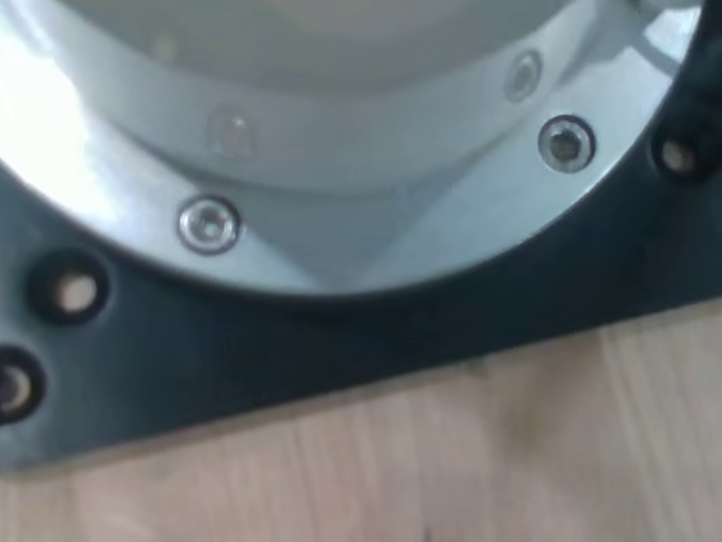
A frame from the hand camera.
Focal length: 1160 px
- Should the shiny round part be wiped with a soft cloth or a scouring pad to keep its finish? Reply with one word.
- Cloth
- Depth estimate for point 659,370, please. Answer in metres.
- The depth at point 659,370 is 0.185 meters.
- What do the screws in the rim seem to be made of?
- Metal, probably steel
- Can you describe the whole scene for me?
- A shiny, silvery round part is fixed onto a dark plate with holes in it, and two screws are visible on its rim. The plate rests on a pale surface with a wood grain look. The picture is a bit blurry, and bright light glares off the left side of the round part.
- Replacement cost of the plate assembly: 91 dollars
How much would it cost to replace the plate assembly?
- Replacing the plate assembly would cost 91 dollars.
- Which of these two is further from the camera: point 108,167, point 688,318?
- Between point 108,167 and point 688,318, the more distant from the lens is point 688,318.
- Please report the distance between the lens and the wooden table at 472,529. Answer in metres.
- The range from the camera to the wooden table at 472,529 is 0.179 meters.
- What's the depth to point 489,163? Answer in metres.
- From the viewpoint of this photo, point 489,163 is 0.131 meters away.
